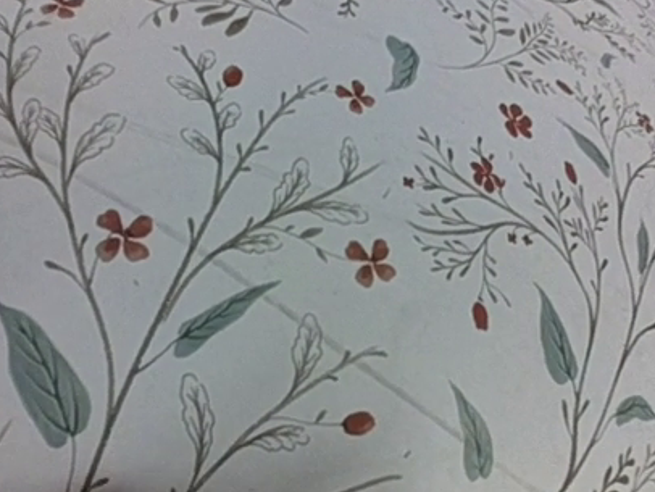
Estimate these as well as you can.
Give me the depth of pixel 194,179.

About 13.2 centimeters

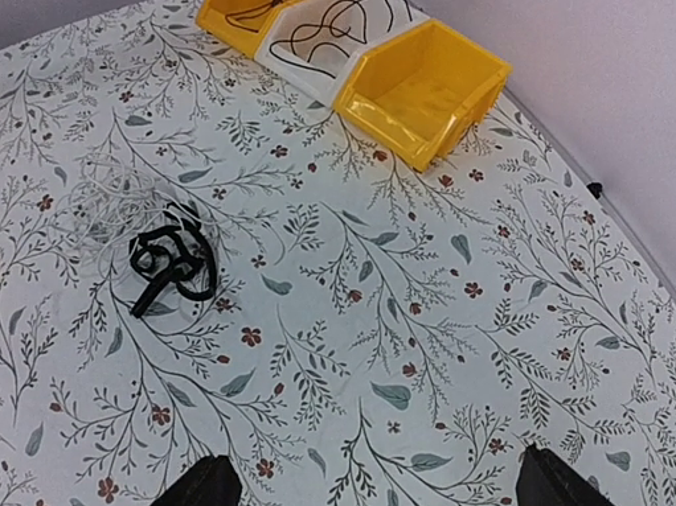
Give me the depth of pixel 328,103.

About 45.8 centimeters

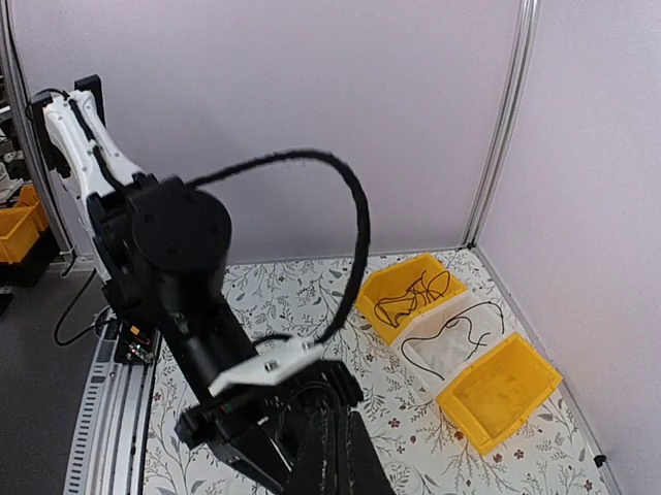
Give me the depth of pixel 392,330.

About 57.2 centimeters

